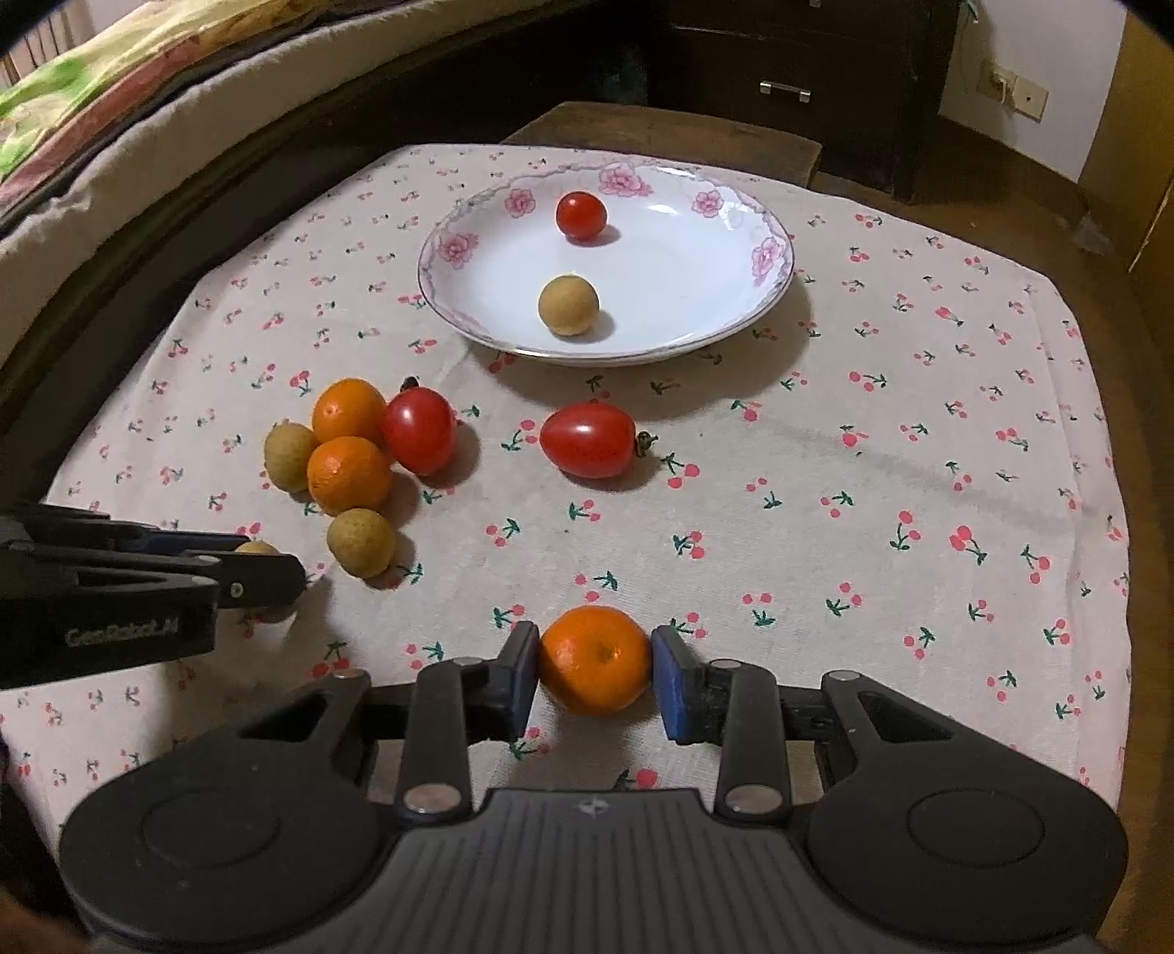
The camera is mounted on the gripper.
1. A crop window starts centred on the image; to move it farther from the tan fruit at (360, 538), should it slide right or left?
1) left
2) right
2) right
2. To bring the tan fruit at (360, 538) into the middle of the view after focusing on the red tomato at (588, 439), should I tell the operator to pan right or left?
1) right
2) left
2) left
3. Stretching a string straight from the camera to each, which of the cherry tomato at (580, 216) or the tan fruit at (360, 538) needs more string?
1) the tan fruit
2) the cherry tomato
2) the cherry tomato
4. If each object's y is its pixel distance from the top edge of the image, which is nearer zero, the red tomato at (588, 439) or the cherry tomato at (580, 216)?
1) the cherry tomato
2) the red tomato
1) the cherry tomato
